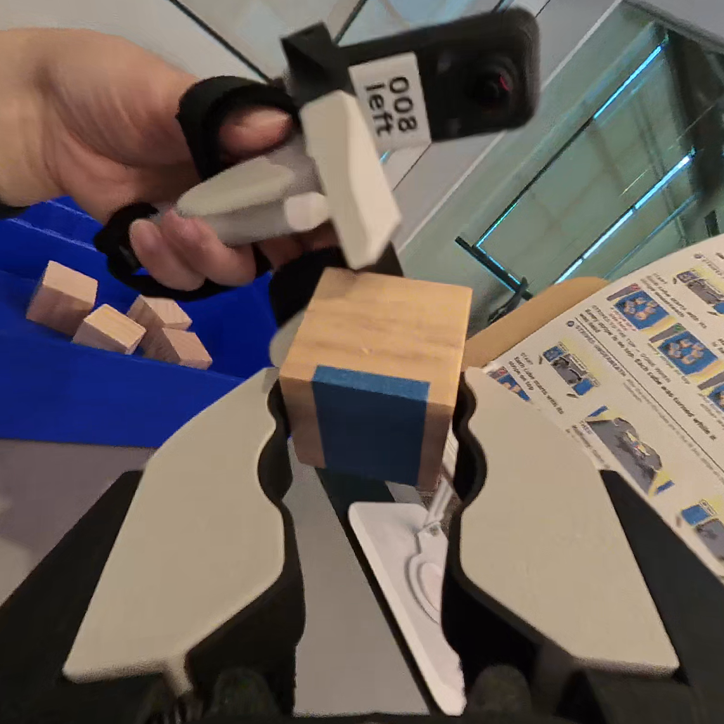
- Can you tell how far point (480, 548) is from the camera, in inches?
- 2.9 in.
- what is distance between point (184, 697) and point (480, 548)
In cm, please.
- 4.5 cm.
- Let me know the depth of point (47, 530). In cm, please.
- 31.3 cm.
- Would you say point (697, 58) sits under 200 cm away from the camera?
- No.
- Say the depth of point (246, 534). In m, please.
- 0.079 m.
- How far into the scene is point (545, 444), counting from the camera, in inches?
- 3.8 in.
